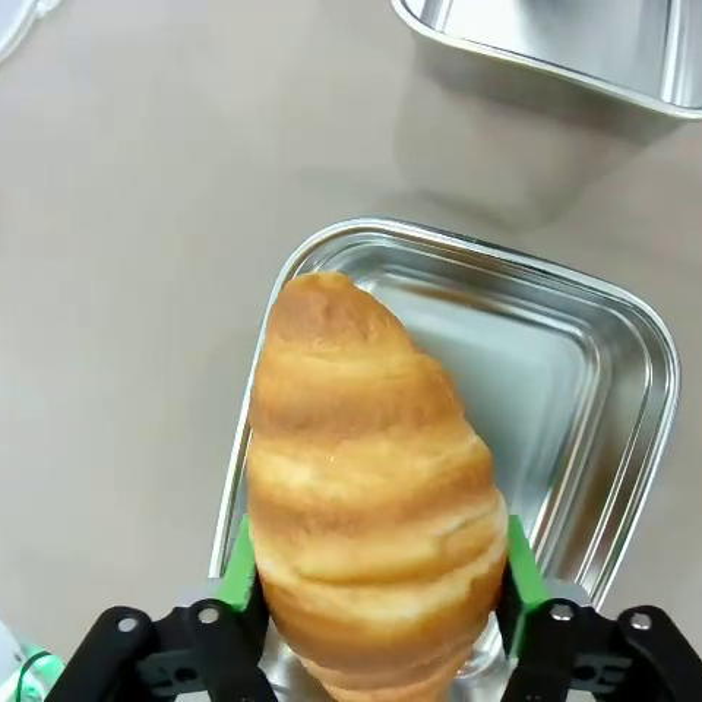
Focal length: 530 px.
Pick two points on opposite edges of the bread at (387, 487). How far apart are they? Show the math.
True size ≈ 5.3 cm
Opposite edges: (249, 487), (495, 487)
Apparent size = 495 − 249 = 246 px
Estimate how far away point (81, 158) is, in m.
0.216
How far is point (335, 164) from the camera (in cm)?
20.3
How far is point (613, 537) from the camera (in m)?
0.157
